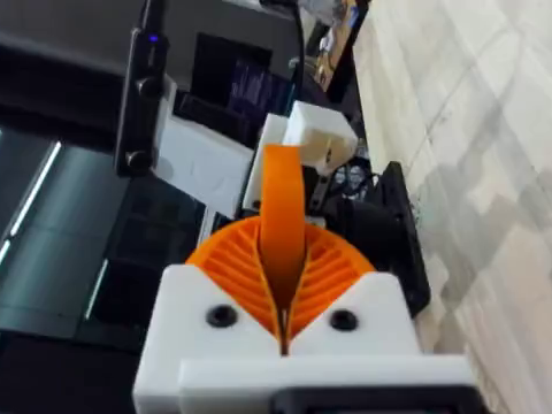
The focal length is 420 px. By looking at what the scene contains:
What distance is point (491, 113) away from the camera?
14.31 inches

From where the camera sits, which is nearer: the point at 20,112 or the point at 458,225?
the point at 458,225

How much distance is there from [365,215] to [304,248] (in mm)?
280

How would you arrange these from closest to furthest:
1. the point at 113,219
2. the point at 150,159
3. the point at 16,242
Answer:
the point at 150,159 < the point at 16,242 < the point at 113,219

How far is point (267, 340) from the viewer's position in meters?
0.129

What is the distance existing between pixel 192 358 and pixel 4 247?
143.63 inches

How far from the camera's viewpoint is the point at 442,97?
17.98 inches

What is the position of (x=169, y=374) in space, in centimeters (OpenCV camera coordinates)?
(-2.9, 4.6, 11.7)

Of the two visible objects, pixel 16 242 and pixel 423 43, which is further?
pixel 16 242

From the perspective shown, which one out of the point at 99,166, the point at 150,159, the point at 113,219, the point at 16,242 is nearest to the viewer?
the point at 150,159

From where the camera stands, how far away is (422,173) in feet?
1.516

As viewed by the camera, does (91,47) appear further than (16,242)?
No

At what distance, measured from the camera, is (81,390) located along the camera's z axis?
5.145 ft

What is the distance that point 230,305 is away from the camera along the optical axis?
0.466ft

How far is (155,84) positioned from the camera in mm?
330

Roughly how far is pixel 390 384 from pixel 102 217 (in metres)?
3.851

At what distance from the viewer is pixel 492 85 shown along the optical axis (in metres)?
0.372

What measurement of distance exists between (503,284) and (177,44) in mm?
3149

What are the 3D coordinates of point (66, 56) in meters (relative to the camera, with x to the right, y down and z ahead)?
(-1.580, -1.132, 3.137)

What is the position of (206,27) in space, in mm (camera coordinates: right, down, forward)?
(-493, -1277, 2959)

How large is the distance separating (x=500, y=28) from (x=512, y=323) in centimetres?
25.8

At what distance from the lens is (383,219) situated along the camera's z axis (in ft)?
1.475

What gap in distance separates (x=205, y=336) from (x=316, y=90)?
993 millimetres
